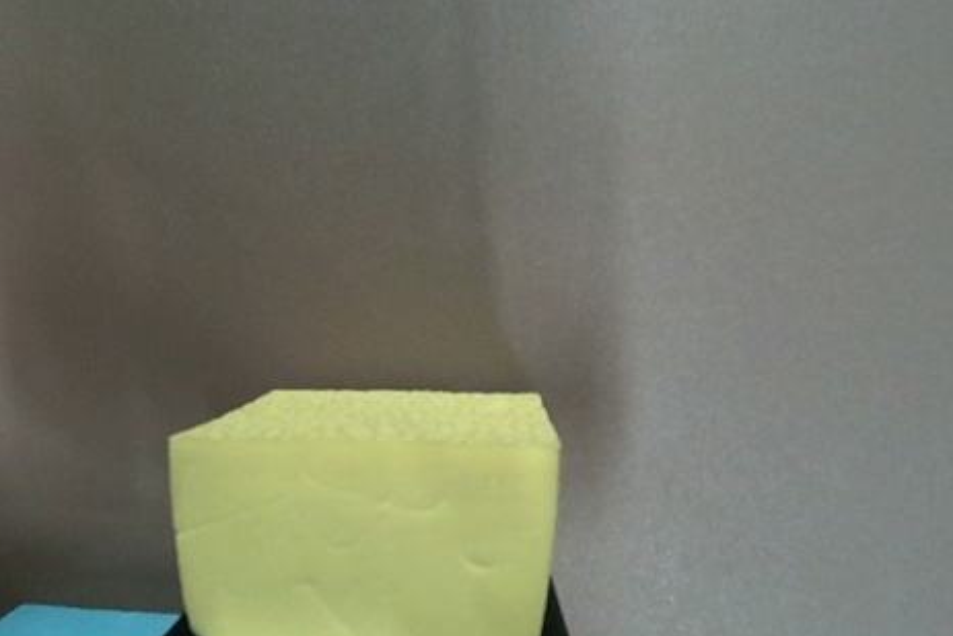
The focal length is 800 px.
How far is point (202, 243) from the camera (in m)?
0.19
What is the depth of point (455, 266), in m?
0.18
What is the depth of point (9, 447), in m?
0.20
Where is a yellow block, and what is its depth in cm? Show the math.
Location: (365, 532)
Endpoints: (186, 605), (542, 605)
Apparent span = 542 - 186 = 356 px
Actual span: about 5.4 cm
Distance = focal length * actual span / apparent span = 800 * 5.4 / 356 = 12.1 cm
